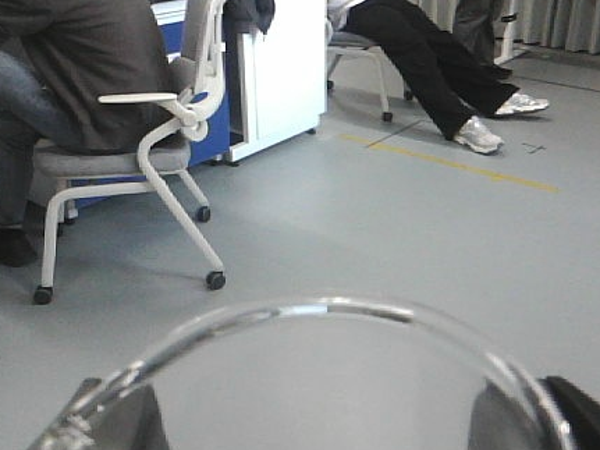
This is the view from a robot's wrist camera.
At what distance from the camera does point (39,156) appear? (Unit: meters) Approx. 1.96 m
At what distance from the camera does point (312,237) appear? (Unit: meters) Approx. 2.47 m
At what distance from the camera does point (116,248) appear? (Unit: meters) Approx. 2.39 m
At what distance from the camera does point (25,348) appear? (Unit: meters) Approx. 1.90 m
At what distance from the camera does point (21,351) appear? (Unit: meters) Approx. 1.88 m
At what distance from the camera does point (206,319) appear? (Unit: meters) Approx. 0.11 m
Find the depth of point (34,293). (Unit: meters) Approx. 2.10 m
